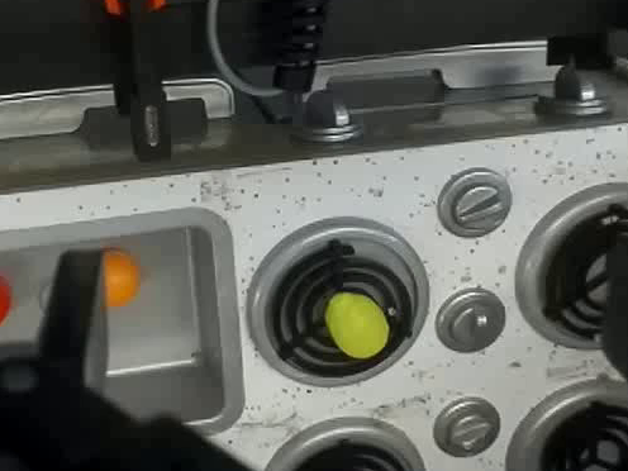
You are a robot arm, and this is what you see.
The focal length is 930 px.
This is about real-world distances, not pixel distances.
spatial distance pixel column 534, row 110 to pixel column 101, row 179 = 34 centimeters
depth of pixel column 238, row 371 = 70 centimeters
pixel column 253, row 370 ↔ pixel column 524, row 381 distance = 22 centimeters
